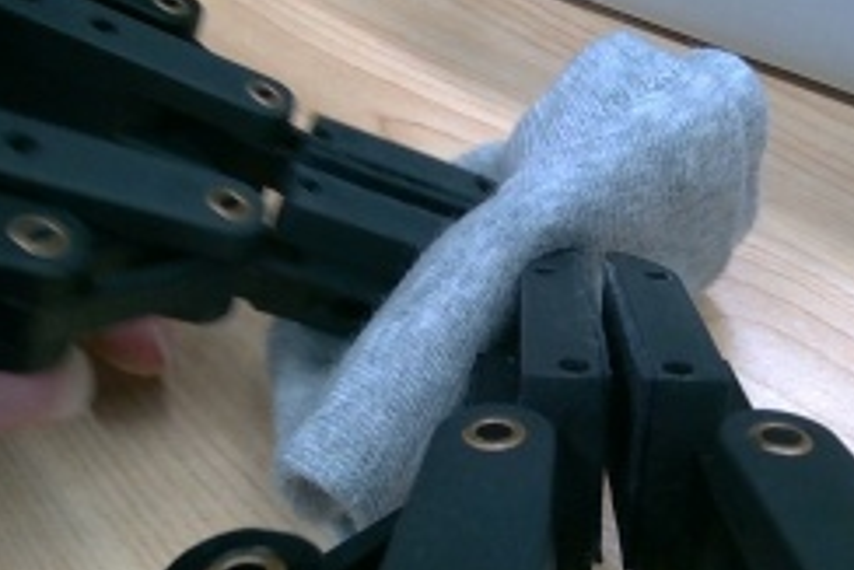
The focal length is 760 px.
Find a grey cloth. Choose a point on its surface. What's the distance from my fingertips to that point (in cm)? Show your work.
Where the fingertips would meet: pixel (590, 334), depth: about 11.2 cm
Grey cloth: pixel (621, 166), depth: about 9.5 cm
Ahead = object depth - fingertip depth = 9.5 - 11.2 = -1.7 cm
Right of the fingertips: about 0.2 cm
Down from the fingertips: about -2.2 cm
Straight-line distance = sqrt(ahead^2 + right^2 + down^2) = sqrt((-1.7)^2 + 0.2^2 + (-2.2)^2) = 2.8 cm
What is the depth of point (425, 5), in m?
0.22
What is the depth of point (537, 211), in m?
0.09
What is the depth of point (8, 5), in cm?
9.0
